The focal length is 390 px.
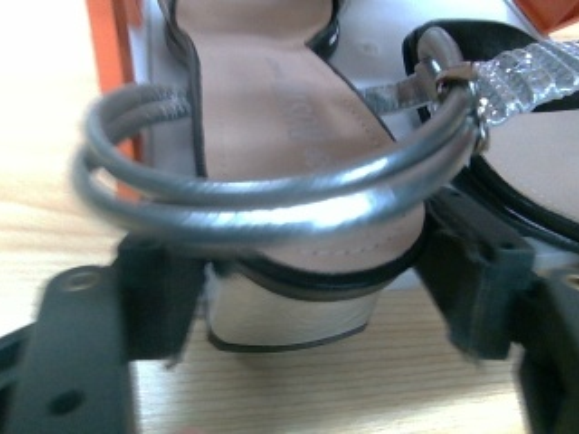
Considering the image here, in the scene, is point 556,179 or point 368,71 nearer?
point 556,179

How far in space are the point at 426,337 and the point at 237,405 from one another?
6.9cm

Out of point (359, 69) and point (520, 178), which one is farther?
point (359, 69)

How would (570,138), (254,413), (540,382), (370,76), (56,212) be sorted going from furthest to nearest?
(370,76) → (570,138) → (56,212) → (254,413) → (540,382)

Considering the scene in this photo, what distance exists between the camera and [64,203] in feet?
0.470

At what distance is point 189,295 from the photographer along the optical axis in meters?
0.083

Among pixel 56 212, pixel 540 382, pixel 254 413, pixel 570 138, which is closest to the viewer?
pixel 540 382

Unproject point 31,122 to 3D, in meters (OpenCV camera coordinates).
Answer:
(-0.107, -0.040, 0.160)

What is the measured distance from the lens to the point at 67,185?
0.147 metres

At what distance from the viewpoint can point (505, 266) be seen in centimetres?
7.3

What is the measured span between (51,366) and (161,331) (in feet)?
0.083

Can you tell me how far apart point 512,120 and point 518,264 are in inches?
4.67

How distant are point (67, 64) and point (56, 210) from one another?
0.266 feet

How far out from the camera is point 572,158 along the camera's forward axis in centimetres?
15.9

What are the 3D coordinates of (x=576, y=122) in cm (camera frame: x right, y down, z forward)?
(12.4, -4.1, 17.1)

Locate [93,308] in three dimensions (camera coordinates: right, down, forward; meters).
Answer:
(-0.032, 0.015, 0.063)

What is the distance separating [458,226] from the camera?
0.084 m

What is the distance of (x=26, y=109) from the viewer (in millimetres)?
162

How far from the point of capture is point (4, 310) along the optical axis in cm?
12.1

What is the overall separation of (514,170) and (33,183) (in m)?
0.182

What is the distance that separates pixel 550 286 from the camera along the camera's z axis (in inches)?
2.67

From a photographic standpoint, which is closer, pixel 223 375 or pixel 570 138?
pixel 223 375
